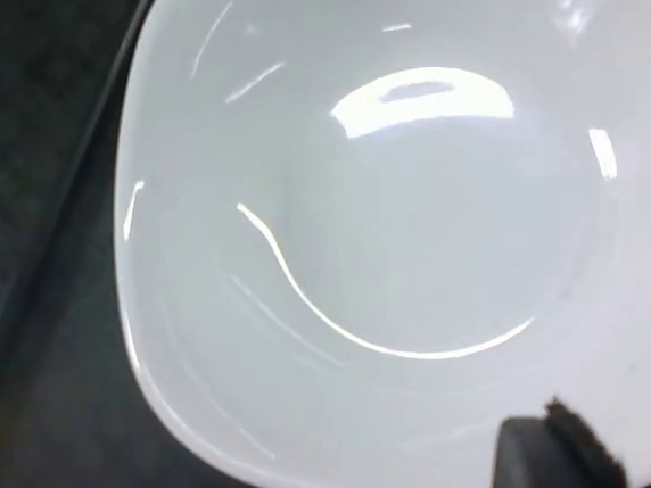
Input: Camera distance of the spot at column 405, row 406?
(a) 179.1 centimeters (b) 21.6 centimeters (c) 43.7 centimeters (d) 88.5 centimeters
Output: b
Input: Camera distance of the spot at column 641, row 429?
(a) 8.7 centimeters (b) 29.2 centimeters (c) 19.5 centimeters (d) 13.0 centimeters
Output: c
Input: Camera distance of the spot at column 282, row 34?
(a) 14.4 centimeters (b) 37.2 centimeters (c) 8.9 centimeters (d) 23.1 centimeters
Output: d
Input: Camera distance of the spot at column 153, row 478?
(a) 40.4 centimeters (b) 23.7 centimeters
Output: b
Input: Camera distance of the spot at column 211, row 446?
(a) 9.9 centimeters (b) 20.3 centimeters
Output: b
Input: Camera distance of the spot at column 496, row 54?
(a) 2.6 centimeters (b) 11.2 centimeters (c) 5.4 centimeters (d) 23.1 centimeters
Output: d
